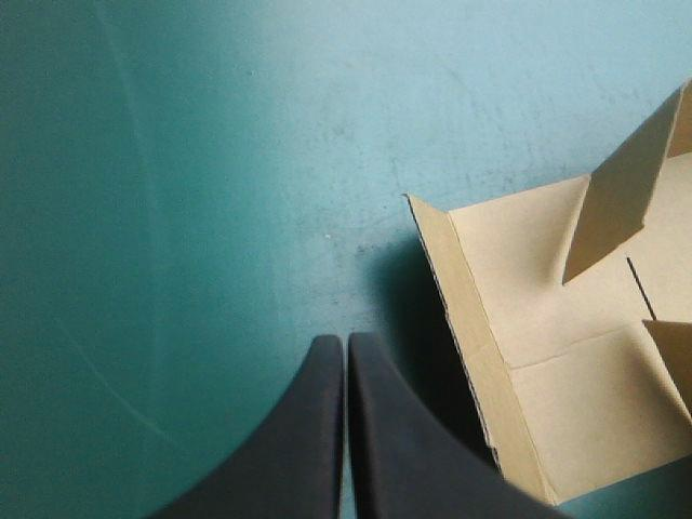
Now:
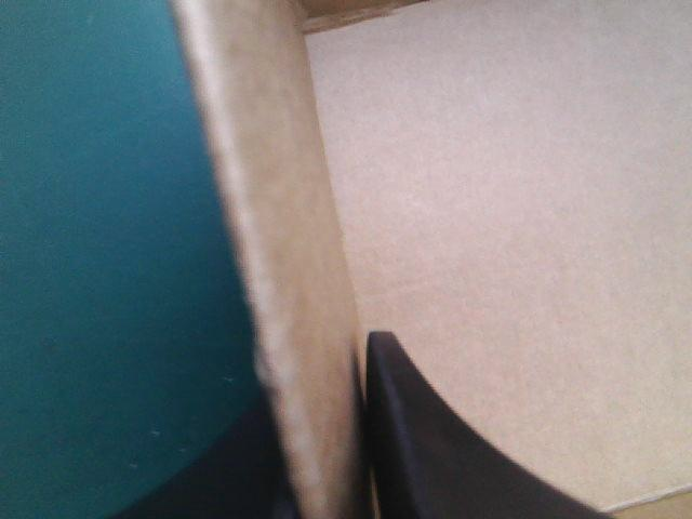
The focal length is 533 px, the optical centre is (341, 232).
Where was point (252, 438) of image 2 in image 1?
on the gripper
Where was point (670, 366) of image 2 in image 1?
out of view
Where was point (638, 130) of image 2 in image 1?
out of view
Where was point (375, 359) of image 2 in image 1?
on the gripper
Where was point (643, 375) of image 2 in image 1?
out of view
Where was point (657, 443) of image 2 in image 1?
out of view
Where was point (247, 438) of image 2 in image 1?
on the gripper
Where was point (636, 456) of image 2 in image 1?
out of view
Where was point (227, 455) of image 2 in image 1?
on the gripper
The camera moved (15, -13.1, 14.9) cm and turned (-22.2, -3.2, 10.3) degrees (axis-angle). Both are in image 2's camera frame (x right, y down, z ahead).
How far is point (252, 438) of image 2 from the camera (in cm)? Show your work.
In image 1: it moves with the camera, so can't triangulate
Depth ≈ 7.7 cm
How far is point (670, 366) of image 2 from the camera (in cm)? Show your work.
In image 1: out of view, so can't triangulate
Depth ≈ 16.8 cm
